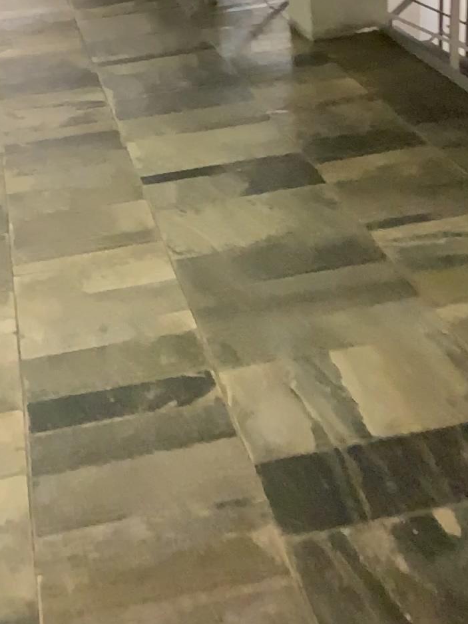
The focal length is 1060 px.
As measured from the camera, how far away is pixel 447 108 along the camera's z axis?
12.8ft

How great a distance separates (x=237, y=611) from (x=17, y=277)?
1422 mm

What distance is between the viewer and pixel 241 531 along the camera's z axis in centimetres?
202

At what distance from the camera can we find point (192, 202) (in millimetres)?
3334

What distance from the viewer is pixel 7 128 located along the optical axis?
4060mm

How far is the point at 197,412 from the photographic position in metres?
2.37

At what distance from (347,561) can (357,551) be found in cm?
3

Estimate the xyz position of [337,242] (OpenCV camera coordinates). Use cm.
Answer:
(29, -20, 302)

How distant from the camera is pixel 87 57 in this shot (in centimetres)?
474

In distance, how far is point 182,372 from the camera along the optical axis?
251cm

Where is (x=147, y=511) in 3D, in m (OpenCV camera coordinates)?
(-0.17, 0.39, 2.09)

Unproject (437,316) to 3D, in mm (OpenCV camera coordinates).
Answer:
(498, 12, 2635)

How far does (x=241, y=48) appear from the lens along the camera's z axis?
471 cm

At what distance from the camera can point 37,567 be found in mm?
1983
